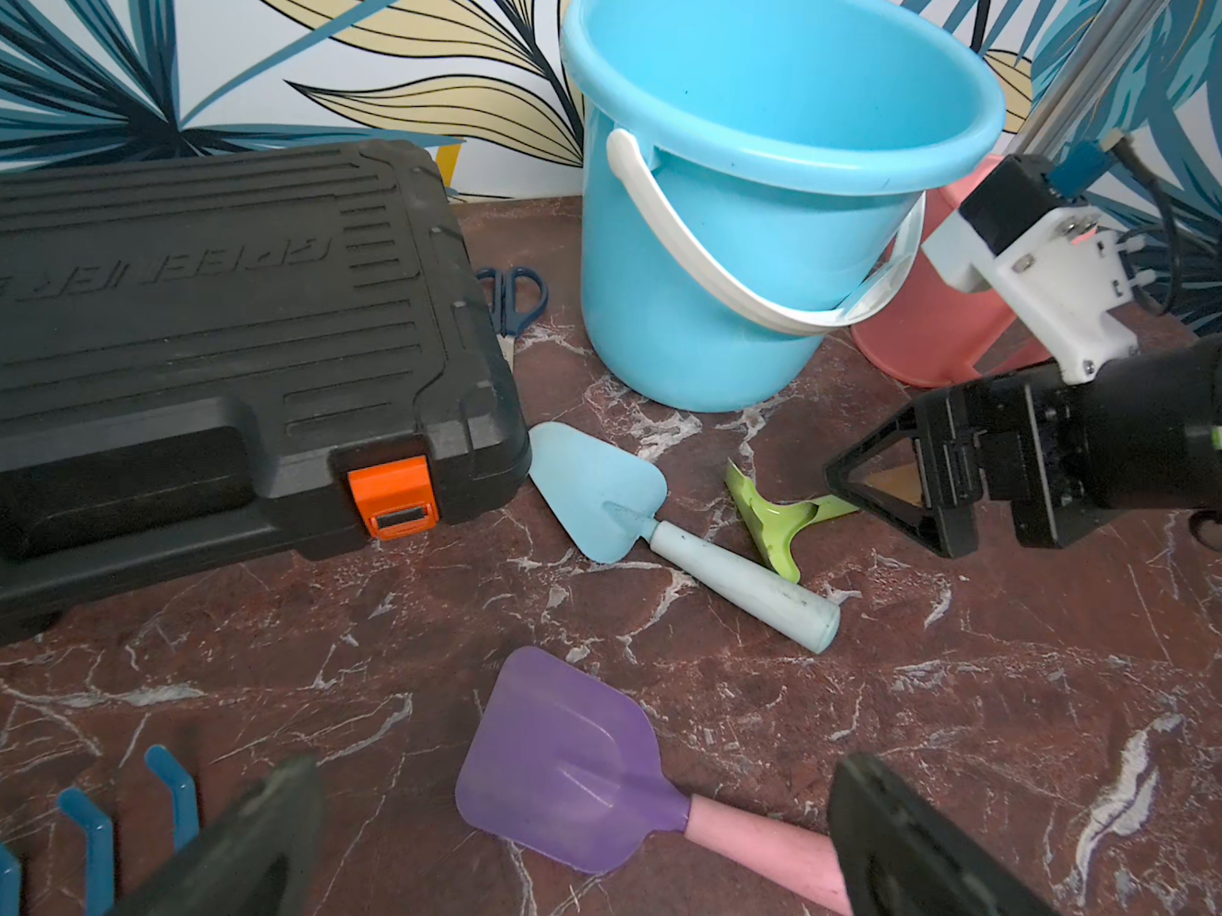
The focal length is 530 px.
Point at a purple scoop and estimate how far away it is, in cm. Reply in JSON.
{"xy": [563, 784], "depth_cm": 24.3}
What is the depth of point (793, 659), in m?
0.291
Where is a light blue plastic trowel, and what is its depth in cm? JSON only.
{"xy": [600, 486], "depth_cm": 33.1}
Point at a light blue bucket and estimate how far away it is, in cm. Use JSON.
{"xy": [779, 120], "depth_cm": 36.2}
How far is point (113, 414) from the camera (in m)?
0.242
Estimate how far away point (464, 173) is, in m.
0.500
